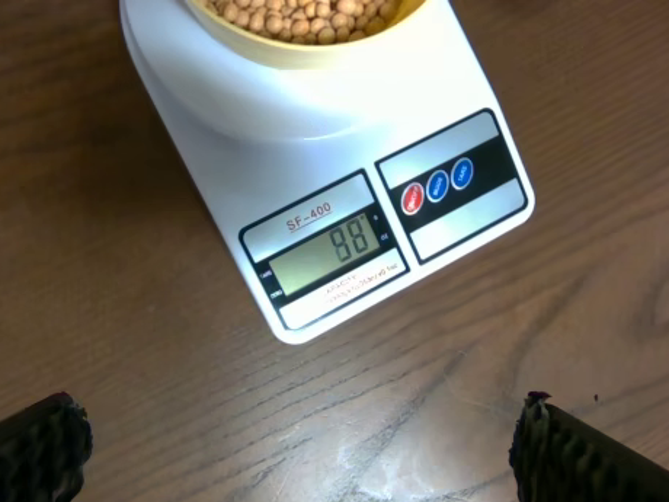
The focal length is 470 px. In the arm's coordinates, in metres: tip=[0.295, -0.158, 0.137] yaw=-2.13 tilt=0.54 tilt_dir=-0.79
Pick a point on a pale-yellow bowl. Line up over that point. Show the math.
Pale-yellow bowl: pixel (282, 56)
Going straight down, the gripper lands at: (266, 349)
Gap right in the image: about 0.000 m
Gap up in the image: about 0.117 m
Image right, in the arm's axes = (cos(yaw), sin(yaw)) = (cos(-2.13), sin(-2.13)) = (-0.531, -0.848)
Image up, in the arm's axes = (-sin(yaw), cos(yaw)) = (0.848, -0.531)
Move = gap right * image right + gap up * image up = 0.000 * (-0.531, -0.848) + 0.117 * (0.848, -0.531) = (0.099, -0.062) m
New position = tip + move = (0.295, -0.158) + (0.099, -0.062) = (0.394, -0.220) m
Length of the move = sqrt(0.099^2 + (-0.062)^2) = 0.117 m
Lined up to begin with (within 0.02 m)? 0.117 >= 0.02, so no
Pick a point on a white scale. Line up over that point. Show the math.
White scale: pixel (354, 165)
Going straight down, the gripper lands at: (266, 349)
Gap right in the image: about 0.038 m
Gap up in the image: about 0.089 m
Image right, in the arm's axes = (cos(yaw), sin(yaw)) = (cos(-2.13), sin(-2.13)) = (-0.531, -0.848)
Image up, in the arm's axes = (-sin(yaw), cos(yaw)) = (0.848, -0.531)
Move = gap right * image right + gap up * image up = 0.038 * (-0.531, -0.848) + 0.089 * (0.848, -0.531) = (0.055, -0.079) m
New position = tip + move = (0.295, -0.158) + (0.055, -0.079) = (0.350, -0.237) m
Length of the move = sqrt(0.055^2 + (-0.079)^2) = 0.096 m
Lined up to begin with (within 0.02 m)? 0.096 >= 0.02, so no
